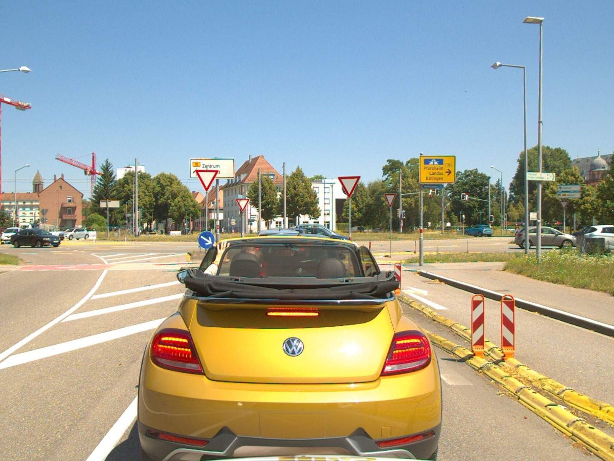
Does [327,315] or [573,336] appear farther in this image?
[573,336]

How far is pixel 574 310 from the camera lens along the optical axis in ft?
37.1

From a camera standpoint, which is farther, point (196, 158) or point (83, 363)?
point (196, 158)

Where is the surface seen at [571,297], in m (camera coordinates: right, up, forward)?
(5.53, -1.33, 13.07)

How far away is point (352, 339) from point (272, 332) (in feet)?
1.41

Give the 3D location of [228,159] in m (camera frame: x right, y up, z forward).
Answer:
(-3.22, 2.78, 25.40)

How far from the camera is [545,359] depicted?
760cm

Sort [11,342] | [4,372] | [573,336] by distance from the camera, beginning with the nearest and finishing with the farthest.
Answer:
[4,372], [11,342], [573,336]

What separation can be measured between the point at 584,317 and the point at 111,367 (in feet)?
25.4

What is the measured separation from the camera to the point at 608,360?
7532 mm

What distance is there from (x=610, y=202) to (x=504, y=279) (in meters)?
9.30

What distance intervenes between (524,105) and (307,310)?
3254cm

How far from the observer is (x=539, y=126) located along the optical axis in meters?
21.0

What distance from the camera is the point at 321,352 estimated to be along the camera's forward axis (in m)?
3.27

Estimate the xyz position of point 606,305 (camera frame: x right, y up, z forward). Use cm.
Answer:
(563, -134, 1180)

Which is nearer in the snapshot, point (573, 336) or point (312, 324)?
point (312, 324)

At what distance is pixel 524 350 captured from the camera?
769 centimetres

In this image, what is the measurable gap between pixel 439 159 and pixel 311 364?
77.3ft

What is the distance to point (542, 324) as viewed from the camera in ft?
34.2

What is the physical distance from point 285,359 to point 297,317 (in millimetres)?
261

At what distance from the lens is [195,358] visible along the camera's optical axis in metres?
3.35

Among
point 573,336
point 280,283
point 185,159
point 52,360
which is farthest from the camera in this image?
point 185,159

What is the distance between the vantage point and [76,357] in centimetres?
733
